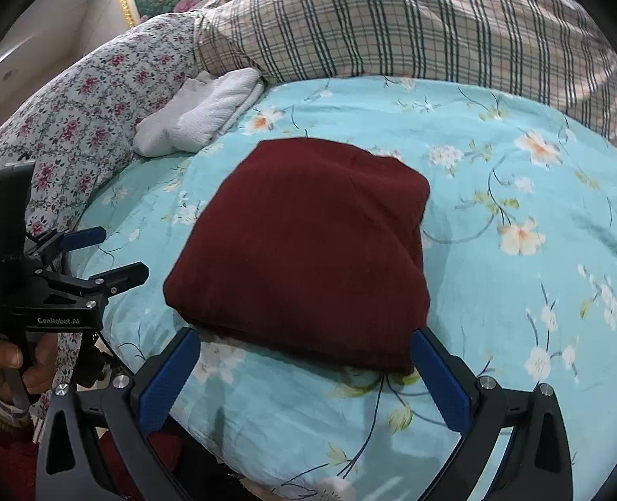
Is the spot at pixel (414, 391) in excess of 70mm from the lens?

yes

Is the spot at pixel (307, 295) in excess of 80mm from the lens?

yes

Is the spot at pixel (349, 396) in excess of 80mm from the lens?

yes

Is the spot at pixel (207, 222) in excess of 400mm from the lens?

no

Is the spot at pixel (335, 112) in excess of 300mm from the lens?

yes

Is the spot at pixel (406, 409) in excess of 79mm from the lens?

yes

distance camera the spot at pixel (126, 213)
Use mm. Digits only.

415

